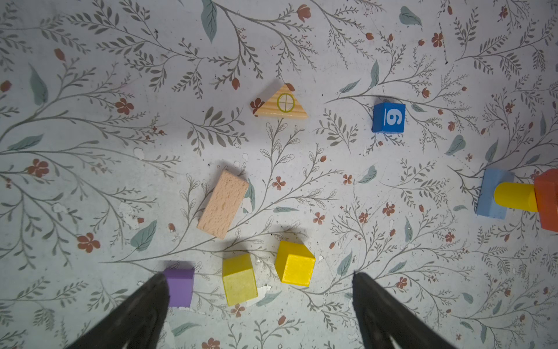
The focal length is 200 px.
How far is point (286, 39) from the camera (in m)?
0.21
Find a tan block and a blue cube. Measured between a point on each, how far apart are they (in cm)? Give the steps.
Tan block: pixel (223, 204), depth ≈ 19.6 cm
Blue cube: pixel (388, 118), depth ≈ 21.9 cm
Difference in the image plane ≈ 20.0 cm
Depth difference = 21.9 - 19.6 = 2.3 cm
Total distance = sqrt(difference in the image plane^2 + depth difference^2) = sqrt(20.0^2 + 2.3^2) = 20.1 cm
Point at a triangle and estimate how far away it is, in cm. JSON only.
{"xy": [282, 103], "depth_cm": 19.8}
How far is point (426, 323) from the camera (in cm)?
27.0
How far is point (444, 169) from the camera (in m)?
0.26
